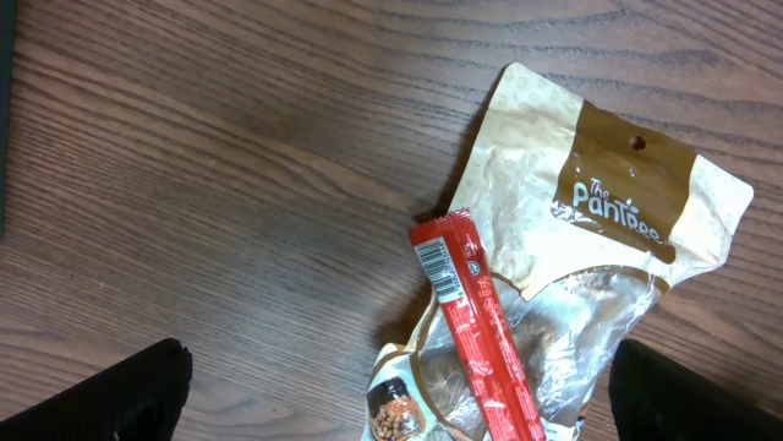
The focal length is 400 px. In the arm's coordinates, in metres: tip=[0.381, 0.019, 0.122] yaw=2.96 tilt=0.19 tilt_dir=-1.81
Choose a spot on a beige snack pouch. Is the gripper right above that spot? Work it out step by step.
Beige snack pouch: pixel (607, 210)
Spot straight below the gripper: (388, 220)
Offset right in the picture ≈ 0.107 m
Offset up in the picture ≈ 0.013 m
Picture right, in the arm's axes = (cos(yaw), sin(yaw)) = (cos(2.96), sin(2.96)) = (-0.984, 0.181)
Picture up, in the arm's axes = (-sin(yaw), cos(yaw)) = (-0.181, -0.984)
Move = offset right × picture right + offset up × picture up = 0.107 × (-0.984, 0.181) + 0.013 × (-0.181, -0.984) = (-0.108, 0.007) m
Goal = tip + move = (0.381, 0.019) + (-0.108, 0.007) = (0.273, 0.026) m
Distance to move = √((-0.108)² + 0.007²) = 0.108 m
Lined up (within 0.02 m)? 0.108 ≥ 0.02, so no
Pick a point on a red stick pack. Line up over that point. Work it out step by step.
Red stick pack: pixel (444, 239)
Spot straight below the gripper: (388, 220)
Offset right in the picture ≈ 0.028 m
Offset up in the picture ≈ -0.004 m
Picture right, in the arm's axes = (cos(yaw), sin(yaw)) = (cos(2.96), sin(2.96)) = (-0.984, 0.181)
Picture up, in the arm's axes = (-sin(yaw), cos(yaw)) = (-0.181, -0.984)
Move = offset right × picture right + offset up × picture up = 0.028 × (-0.984, 0.181) + (-0.004) × (-0.181, -0.984) = (-0.027, 0.009) m
Goal = tip + move = (0.381, 0.019) + (-0.027, 0.009) = (0.354, 0.028) m
Distance to move = √((-0.027)² + 0.009²) = 0.028 m
Lined up to begin with (within 0.02 m)? 0.028 ≥ 0.02, so no
